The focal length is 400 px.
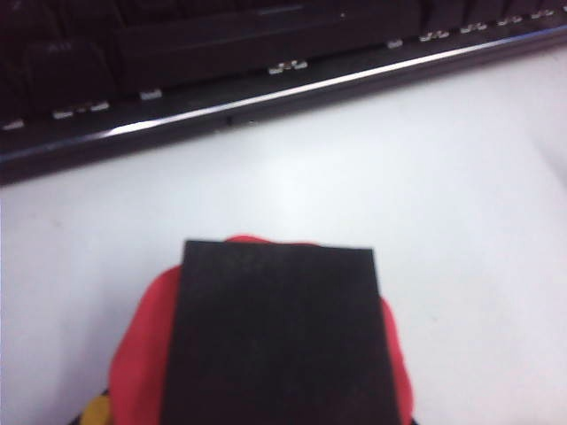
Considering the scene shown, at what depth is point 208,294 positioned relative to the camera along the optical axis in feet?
0.215

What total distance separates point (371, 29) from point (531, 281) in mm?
108

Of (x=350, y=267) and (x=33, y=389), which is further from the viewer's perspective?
(x=33, y=389)

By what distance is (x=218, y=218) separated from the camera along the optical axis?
0.426ft

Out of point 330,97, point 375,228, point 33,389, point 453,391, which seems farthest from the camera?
point 330,97

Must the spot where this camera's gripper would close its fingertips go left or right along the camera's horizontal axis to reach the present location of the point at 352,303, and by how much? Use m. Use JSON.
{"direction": "right", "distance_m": 0.019}

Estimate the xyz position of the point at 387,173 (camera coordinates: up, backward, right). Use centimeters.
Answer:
(1.6, -15.5, 3.7)

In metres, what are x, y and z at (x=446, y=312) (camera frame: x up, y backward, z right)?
(-0.032, -0.130, 0.050)

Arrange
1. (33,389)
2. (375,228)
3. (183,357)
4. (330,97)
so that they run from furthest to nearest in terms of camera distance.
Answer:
(330,97) > (375,228) > (33,389) > (183,357)

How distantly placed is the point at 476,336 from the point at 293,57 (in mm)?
111

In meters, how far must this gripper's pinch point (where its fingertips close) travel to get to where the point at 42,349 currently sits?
0.054

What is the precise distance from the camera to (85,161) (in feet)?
0.424

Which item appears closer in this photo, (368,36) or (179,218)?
(179,218)

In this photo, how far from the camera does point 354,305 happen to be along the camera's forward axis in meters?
0.067

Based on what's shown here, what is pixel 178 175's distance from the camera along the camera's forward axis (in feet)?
0.442

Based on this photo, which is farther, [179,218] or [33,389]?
[179,218]

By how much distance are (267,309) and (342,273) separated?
0.047ft

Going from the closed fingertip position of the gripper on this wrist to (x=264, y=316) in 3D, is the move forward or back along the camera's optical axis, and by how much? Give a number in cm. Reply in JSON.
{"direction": "back", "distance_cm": 3.0}

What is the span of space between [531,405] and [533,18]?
17.4cm

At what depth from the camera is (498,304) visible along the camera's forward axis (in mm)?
136

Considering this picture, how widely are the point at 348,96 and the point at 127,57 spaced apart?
0.089 meters

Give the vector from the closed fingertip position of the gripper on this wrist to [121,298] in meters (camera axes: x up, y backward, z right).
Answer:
(0.014, -0.016, -0.037)

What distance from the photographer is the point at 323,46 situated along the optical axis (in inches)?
5.72

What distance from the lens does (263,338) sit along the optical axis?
0.063 metres

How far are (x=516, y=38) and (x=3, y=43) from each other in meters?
0.203

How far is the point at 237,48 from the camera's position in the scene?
5.11 inches

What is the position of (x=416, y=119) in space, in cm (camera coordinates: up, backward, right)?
(4.1, -17.3, 5.4)
